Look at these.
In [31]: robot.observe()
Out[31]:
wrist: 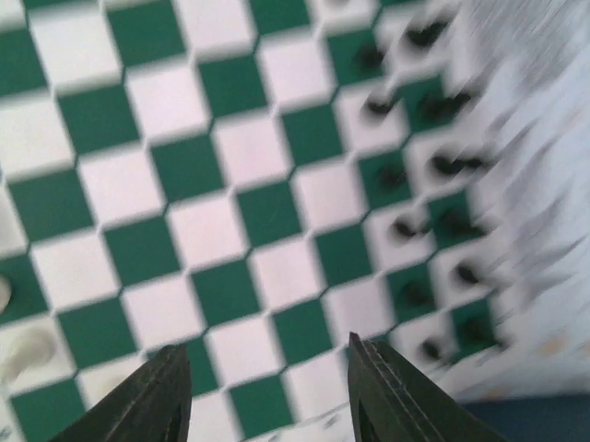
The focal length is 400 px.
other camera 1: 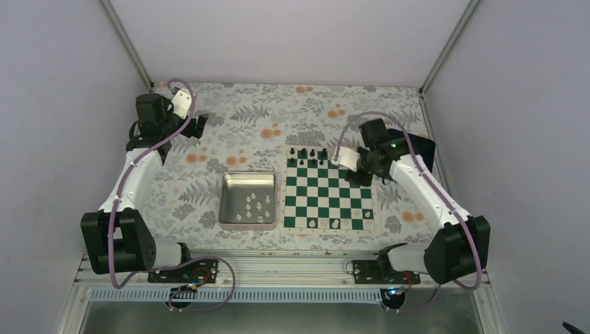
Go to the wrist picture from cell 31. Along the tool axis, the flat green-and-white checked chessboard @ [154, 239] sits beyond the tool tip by 121 mm.
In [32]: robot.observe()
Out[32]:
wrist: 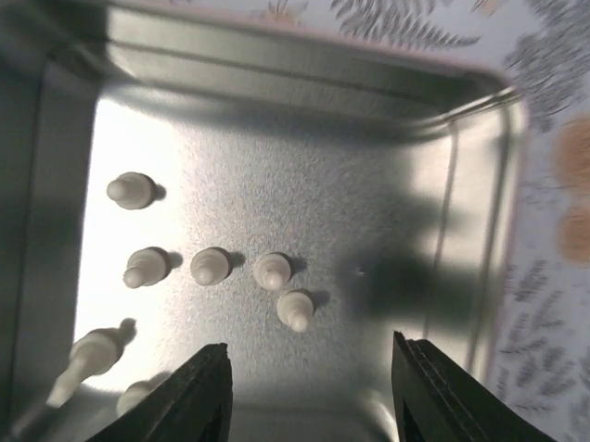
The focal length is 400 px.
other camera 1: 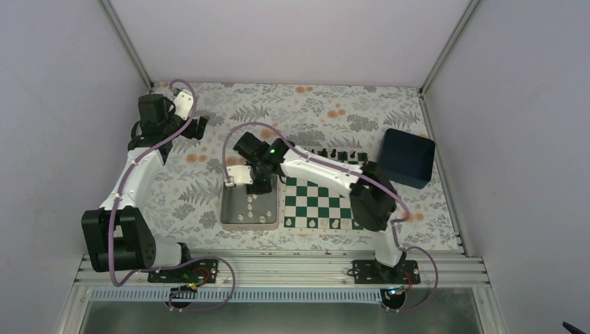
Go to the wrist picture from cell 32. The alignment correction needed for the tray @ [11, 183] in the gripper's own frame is 119 mm to the left and 20 mm up.
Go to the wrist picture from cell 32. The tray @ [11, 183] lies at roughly 151 mm from the camera.
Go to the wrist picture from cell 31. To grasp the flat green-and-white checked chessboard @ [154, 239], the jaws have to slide left.
